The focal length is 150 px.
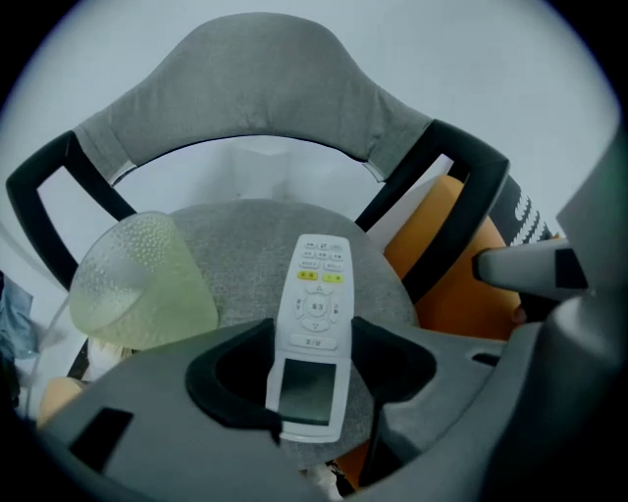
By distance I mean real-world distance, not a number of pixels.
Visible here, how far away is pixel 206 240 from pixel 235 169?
632 mm

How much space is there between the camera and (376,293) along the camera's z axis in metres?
0.170

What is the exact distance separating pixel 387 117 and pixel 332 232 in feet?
0.657

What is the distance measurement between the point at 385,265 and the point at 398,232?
0.425 meters

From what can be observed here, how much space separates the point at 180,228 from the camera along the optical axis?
18.2cm

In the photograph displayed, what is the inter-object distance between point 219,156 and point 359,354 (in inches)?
30.39

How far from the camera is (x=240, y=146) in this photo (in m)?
0.522

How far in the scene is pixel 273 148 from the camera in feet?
1.679

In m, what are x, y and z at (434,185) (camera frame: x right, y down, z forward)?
(0.396, -0.206, 0.390)

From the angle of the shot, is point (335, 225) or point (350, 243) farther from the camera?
point (335, 225)

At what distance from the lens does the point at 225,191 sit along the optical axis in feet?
2.140

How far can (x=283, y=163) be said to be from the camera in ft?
1.889

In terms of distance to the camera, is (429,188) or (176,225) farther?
(429,188)

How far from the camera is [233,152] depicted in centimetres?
55.8

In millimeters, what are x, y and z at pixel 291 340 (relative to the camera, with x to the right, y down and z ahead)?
(-15, 61, 88)

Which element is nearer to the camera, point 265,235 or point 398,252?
point 265,235

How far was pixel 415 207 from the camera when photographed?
47.1 centimetres

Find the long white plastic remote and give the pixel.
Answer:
(316,295)

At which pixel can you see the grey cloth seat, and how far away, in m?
(235,245), 0.180 m
